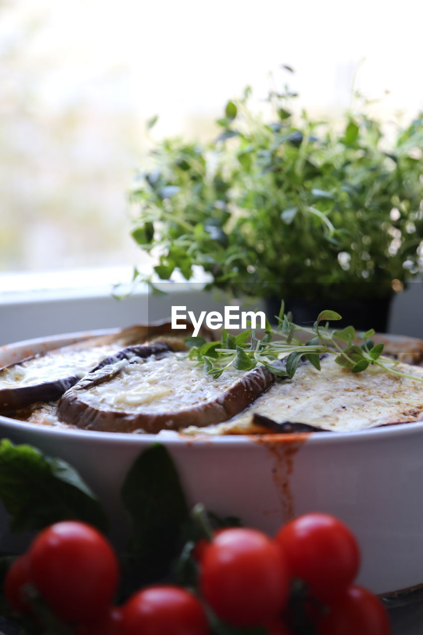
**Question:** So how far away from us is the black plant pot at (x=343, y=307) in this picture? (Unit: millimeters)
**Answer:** It's about 592 mm away.

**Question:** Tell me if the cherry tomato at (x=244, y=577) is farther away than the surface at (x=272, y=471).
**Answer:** No

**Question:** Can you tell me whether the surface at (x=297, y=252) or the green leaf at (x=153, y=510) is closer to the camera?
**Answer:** The green leaf at (x=153, y=510) is the nearer one.

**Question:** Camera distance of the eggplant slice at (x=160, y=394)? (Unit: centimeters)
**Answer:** That's 40.7 cm.

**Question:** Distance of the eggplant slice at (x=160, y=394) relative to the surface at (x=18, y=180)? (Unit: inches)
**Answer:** 14.5 in

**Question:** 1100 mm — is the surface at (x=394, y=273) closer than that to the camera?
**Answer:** Yes

